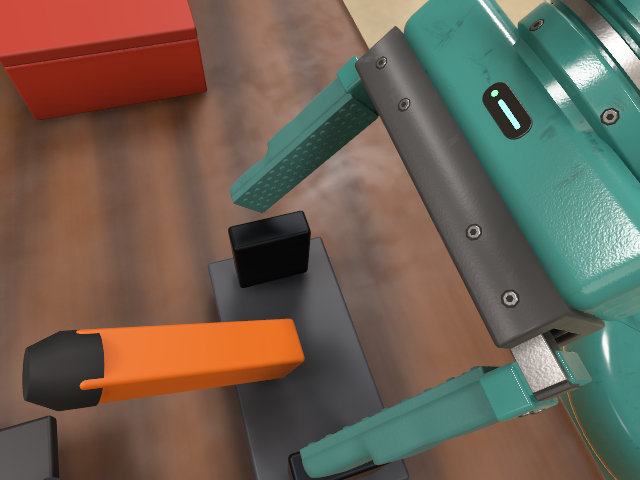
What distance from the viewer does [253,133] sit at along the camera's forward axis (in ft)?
1.23

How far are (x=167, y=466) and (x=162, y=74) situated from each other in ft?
0.89

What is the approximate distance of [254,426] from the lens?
23.7cm

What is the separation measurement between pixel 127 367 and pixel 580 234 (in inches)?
6.00

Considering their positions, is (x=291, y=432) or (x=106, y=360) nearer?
(x=106, y=360)

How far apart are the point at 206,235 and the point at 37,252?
0.11 meters

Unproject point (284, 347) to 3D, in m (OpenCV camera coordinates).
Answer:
(-0.016, 0.048, 0.218)

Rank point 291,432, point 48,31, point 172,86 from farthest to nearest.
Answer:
point 172,86, point 48,31, point 291,432

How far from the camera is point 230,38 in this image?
429 millimetres

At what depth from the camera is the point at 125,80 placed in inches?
14.16

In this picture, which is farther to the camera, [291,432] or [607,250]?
[291,432]

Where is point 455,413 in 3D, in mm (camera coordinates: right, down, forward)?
(39, 50, 139)

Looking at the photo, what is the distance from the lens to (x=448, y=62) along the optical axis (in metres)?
0.15

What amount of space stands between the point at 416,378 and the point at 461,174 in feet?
0.58

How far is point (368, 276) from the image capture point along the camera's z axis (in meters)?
0.32

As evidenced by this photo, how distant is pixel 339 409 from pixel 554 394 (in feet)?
0.45

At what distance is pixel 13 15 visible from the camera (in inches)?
13.25

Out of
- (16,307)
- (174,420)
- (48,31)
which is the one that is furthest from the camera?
(48,31)

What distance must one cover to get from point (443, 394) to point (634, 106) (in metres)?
0.09

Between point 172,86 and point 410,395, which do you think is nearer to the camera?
point 410,395

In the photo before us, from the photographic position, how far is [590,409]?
3.056ft

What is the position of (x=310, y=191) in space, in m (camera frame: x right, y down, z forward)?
(-0.007, -0.035, 0.348)

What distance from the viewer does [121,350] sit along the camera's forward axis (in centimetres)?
17.8
